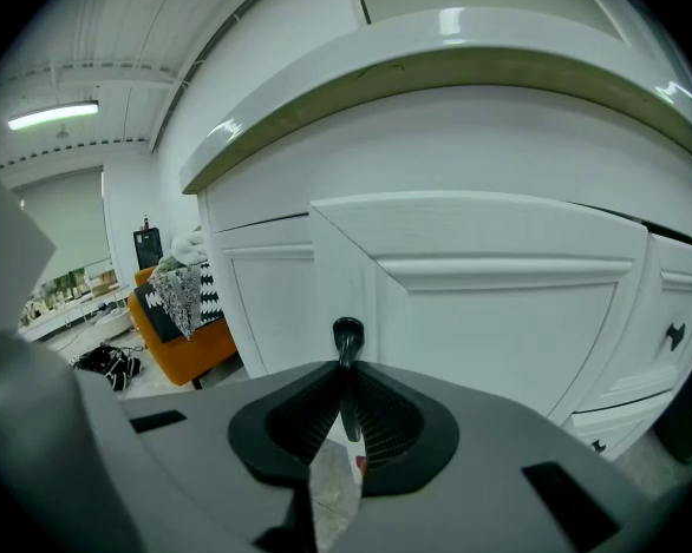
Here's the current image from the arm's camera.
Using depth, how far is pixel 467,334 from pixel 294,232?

Approximately 0.204 m

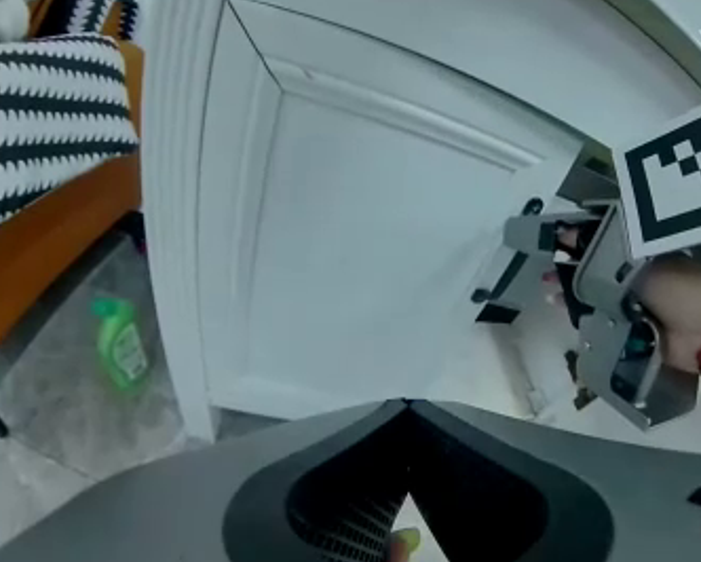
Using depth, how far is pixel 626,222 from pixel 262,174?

Approximately 0.235 m

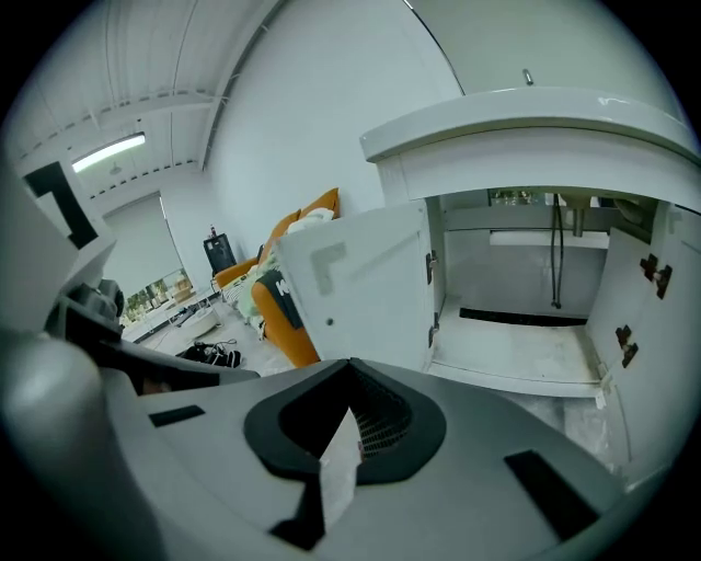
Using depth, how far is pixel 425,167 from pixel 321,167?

Approximately 0.891 m

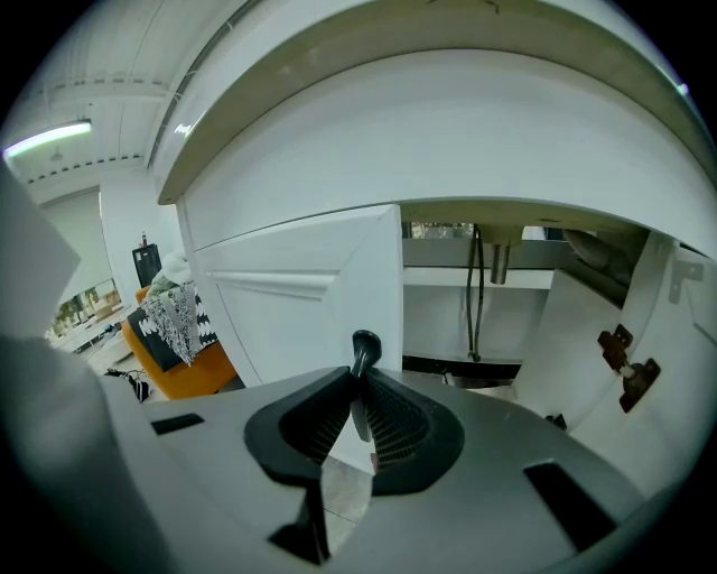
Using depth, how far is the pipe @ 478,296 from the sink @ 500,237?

Approximately 0.251 m

